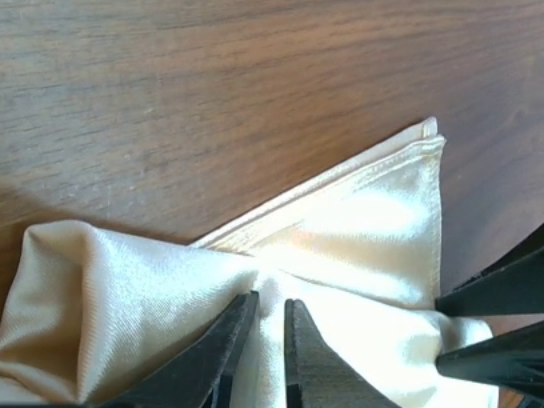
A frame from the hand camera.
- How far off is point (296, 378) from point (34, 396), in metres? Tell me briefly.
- Around 0.068 metres.
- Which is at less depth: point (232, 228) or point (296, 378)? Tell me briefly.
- Pretty sure it's point (296, 378).
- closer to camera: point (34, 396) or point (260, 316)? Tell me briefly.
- It looks like point (34, 396) is nearer.
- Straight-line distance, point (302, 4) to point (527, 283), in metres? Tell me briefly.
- Looks like 0.163 metres.
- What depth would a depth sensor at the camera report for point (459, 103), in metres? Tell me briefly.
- I'd estimate 0.237 metres.
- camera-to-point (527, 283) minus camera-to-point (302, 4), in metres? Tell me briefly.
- It's 0.073 metres farther away.
